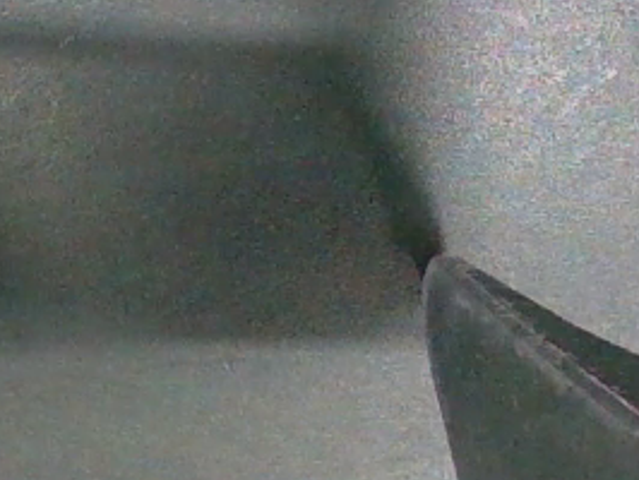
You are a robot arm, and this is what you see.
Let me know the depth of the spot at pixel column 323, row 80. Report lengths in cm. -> 13.7 cm
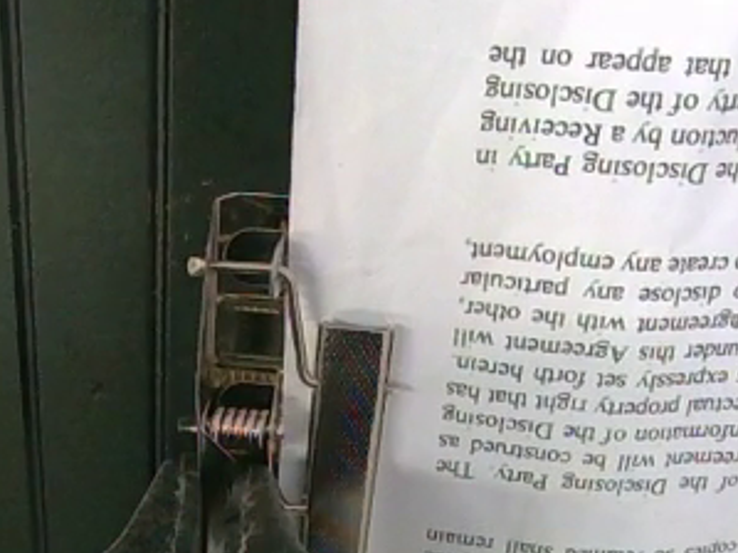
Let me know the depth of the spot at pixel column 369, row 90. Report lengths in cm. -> 13.5 cm
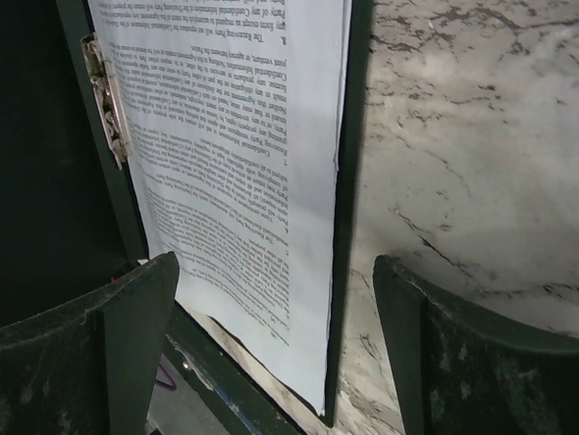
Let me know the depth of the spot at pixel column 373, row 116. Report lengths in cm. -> 12.7 cm
